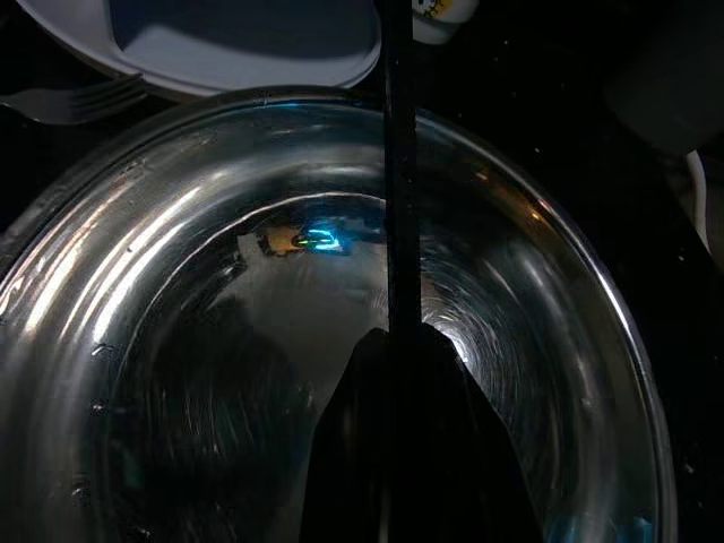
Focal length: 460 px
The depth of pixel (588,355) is 14.6 cm.
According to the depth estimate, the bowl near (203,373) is 13.0 cm from the camera.
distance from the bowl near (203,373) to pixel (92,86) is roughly 17.9 cm
